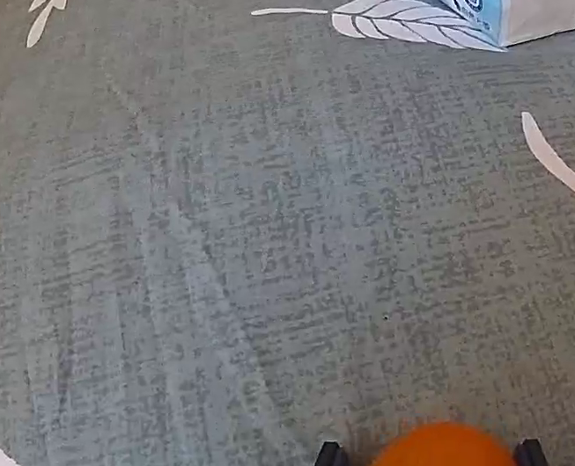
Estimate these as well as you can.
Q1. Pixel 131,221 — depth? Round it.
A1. 0.18 m.

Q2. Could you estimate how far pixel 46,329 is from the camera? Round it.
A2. 0.16 m.

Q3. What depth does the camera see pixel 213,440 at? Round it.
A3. 0.13 m.

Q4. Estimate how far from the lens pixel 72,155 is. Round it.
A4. 0.20 m.

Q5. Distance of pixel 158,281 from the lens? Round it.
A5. 0.16 m.

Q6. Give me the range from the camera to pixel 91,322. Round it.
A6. 0.16 m.

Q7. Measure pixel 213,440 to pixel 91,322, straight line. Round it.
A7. 0.06 m.

